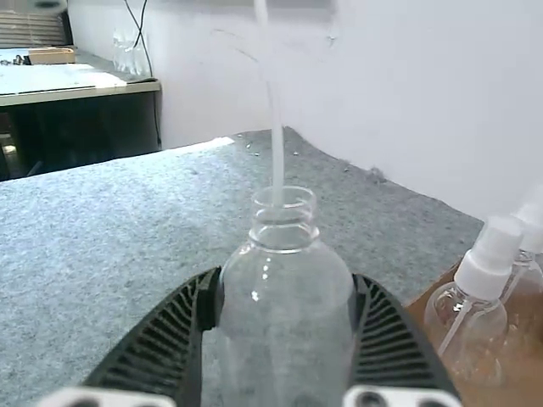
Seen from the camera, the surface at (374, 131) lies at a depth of 0.570 m.
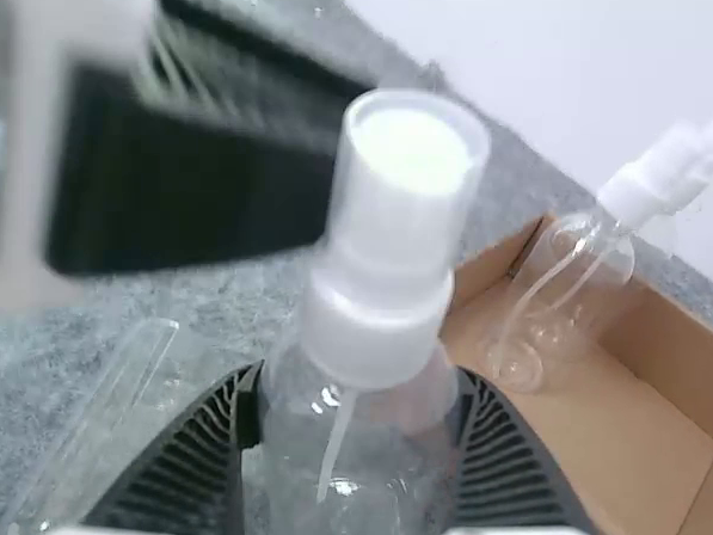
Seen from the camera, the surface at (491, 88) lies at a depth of 0.497 m.
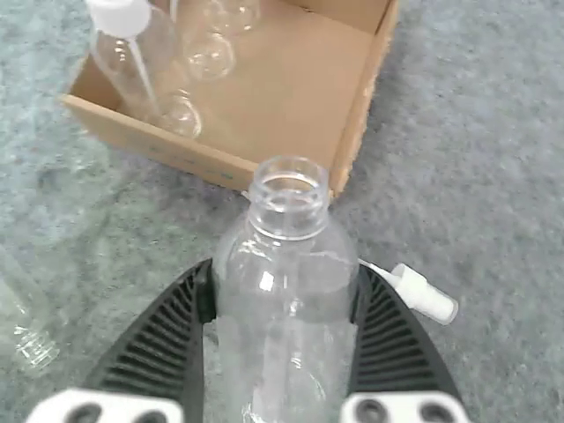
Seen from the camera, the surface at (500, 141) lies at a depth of 0.288 m.
